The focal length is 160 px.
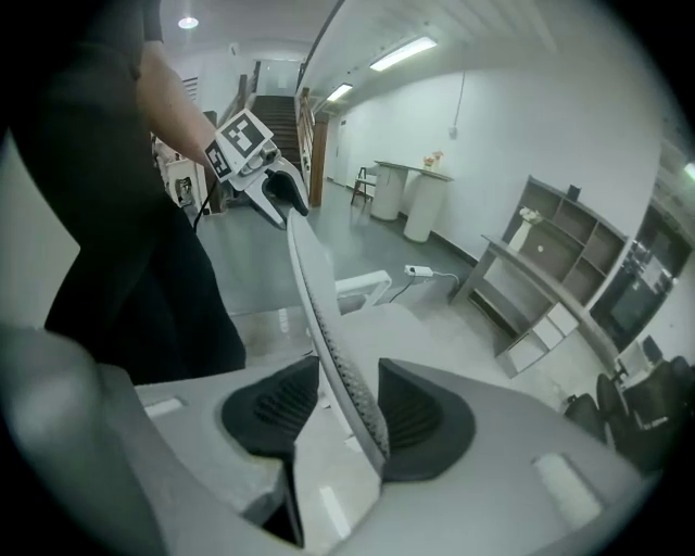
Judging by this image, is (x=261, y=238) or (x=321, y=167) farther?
(x=321, y=167)

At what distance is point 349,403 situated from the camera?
0.282 ft

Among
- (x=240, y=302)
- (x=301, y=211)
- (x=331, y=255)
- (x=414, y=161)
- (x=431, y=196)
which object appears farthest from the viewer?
(x=414, y=161)

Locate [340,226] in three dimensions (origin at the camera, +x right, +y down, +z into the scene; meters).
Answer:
(-0.094, -0.592, 1.857)

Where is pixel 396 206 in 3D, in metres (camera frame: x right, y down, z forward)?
(0.701, -1.021, 2.217)

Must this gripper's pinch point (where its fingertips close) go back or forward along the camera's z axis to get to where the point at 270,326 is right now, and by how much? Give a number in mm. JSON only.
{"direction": "forward", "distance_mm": 780}

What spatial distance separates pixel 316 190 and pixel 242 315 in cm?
216.6

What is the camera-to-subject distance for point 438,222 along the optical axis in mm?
1902

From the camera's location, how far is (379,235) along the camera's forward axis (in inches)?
71.68

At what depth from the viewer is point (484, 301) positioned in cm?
140.1

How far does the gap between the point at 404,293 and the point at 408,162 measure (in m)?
2.147

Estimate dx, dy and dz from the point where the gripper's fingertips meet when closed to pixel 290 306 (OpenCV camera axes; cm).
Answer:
(-31.1, 10.9, 75.5)

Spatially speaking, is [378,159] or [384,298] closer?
[384,298]

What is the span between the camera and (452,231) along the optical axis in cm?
173.8

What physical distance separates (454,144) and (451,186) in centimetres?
51.5

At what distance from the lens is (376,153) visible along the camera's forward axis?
9.041ft

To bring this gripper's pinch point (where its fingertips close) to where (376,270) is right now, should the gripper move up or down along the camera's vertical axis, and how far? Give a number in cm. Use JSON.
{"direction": "up", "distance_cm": 10.1}

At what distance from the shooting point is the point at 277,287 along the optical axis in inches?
38.03

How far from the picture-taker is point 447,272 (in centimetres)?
139.4

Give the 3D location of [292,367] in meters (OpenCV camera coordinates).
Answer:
(-0.033, 0.053, 0.086)

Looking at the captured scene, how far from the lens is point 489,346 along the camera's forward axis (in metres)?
1.093

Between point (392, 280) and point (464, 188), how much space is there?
1.438m

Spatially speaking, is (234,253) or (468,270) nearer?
(234,253)

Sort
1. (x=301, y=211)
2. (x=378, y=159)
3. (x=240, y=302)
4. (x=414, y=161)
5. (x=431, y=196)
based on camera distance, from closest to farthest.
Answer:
(x=301, y=211)
(x=240, y=302)
(x=431, y=196)
(x=414, y=161)
(x=378, y=159)

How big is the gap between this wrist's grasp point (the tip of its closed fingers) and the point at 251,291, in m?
0.992

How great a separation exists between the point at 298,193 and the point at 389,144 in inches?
123.66

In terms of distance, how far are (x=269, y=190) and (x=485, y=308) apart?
1995 mm
